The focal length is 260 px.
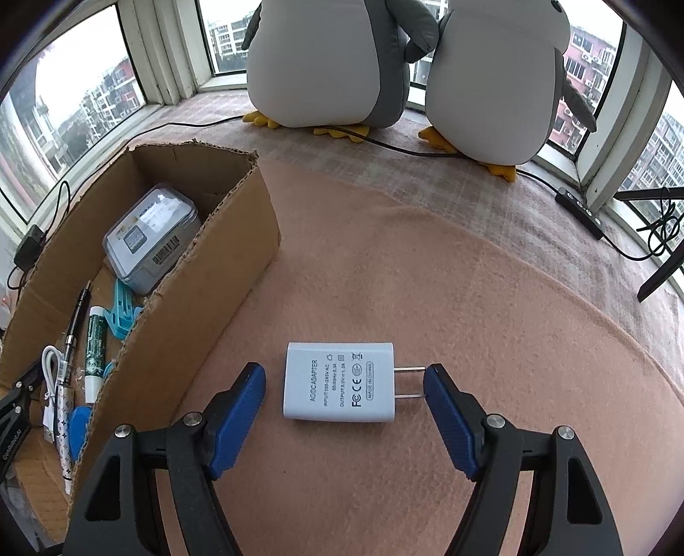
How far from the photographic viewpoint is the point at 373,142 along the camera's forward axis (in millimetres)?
206

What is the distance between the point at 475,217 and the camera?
18.0cm

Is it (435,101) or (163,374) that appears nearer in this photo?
(163,374)

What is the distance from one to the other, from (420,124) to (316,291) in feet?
0.786

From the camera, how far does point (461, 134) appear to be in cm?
18.7

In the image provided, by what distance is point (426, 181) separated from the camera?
19.7cm

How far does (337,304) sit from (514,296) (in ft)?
0.379

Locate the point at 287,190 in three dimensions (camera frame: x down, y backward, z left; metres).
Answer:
(-0.083, -0.191, 0.043)

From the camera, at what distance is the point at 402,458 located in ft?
0.359

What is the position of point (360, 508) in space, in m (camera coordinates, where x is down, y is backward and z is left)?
(0.103, -0.098, -0.008)

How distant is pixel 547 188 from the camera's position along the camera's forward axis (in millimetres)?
205

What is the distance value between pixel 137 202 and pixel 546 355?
31.4 centimetres

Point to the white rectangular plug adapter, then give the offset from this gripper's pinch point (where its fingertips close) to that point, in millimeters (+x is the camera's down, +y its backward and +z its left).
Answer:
(339, 382), offset (-1, 23, 3)

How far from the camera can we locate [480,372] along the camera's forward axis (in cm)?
12.7

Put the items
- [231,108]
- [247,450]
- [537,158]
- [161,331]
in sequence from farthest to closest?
[231,108], [537,158], [247,450], [161,331]

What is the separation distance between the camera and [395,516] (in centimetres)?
9.5

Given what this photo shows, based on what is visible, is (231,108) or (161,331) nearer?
(161,331)

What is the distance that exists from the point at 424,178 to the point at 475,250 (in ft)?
0.260
